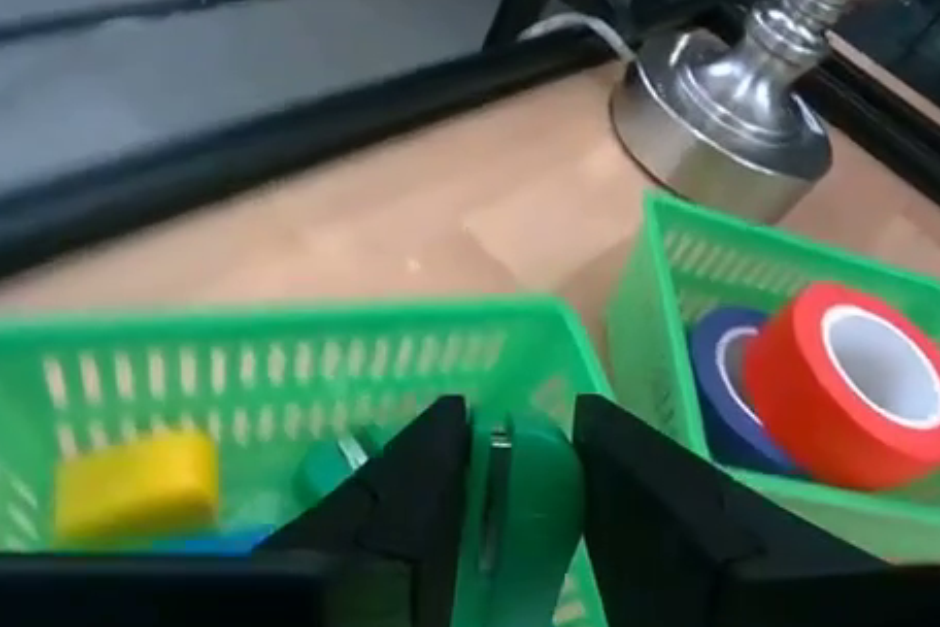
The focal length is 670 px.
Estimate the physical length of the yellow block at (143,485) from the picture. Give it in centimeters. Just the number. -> 3.8
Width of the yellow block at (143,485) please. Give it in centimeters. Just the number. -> 2.4
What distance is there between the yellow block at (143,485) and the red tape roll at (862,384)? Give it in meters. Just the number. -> 0.201
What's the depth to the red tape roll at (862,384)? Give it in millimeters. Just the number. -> 197
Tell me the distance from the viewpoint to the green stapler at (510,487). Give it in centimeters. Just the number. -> 8.9
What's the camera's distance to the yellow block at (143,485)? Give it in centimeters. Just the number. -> 15.8
